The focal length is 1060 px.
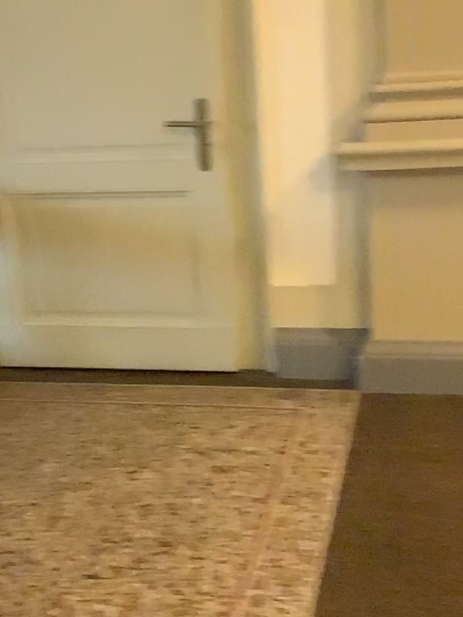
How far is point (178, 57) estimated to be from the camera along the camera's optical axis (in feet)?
12.4

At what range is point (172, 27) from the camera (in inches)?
148

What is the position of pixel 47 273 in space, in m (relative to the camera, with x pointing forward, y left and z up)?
(4.18, 0.73, 0.14)

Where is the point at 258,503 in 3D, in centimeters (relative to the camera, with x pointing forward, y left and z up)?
(316, -8, -57)

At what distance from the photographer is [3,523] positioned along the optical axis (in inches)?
123

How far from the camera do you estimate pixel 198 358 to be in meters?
4.18

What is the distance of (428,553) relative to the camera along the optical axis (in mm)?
2840

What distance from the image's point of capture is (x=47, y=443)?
11.9 ft

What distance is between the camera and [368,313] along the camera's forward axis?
12.8 feet

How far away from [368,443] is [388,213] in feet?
2.70

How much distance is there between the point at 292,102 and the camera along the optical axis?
380cm

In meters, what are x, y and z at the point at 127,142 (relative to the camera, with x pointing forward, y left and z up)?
(3.93, 0.39, 0.62)

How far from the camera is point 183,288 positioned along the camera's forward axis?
4.09 m
